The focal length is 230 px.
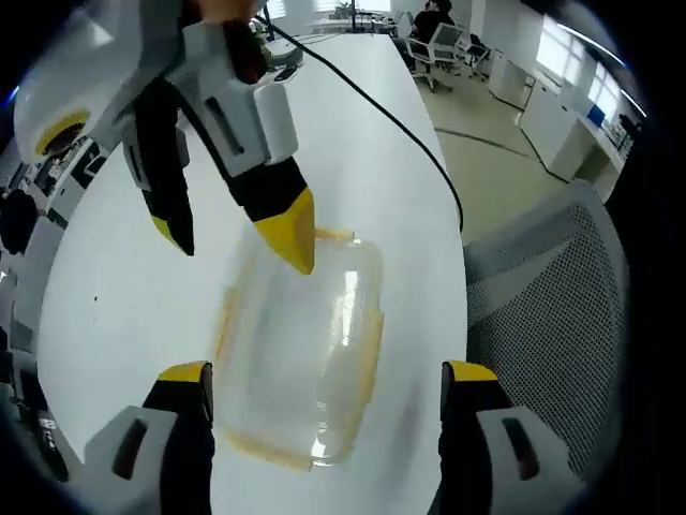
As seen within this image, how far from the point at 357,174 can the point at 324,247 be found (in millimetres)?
123

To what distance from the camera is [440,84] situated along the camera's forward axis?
203.5 centimetres

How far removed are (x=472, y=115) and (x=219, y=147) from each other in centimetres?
264.8

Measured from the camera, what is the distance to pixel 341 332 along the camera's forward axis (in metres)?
0.21

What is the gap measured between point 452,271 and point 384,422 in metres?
0.17

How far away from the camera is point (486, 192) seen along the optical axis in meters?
1.30

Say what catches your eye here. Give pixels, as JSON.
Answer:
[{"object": "clear container", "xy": [300, 354]}]

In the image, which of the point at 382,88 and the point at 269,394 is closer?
the point at 269,394

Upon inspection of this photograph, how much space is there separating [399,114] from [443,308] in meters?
0.37

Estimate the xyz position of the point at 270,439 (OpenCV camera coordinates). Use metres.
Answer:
(-0.067, 0.179, 0.168)

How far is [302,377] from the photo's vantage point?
0.644 feet

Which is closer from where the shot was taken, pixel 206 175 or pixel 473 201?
pixel 206 175

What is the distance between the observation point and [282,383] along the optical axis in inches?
7.65

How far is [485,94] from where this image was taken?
2.00 meters

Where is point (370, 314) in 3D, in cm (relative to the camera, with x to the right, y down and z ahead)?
(3.3, 5.4, 21.9)

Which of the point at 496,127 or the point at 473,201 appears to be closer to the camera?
the point at 473,201

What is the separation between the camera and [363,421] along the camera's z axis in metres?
0.17

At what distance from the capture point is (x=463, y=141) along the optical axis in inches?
59.91
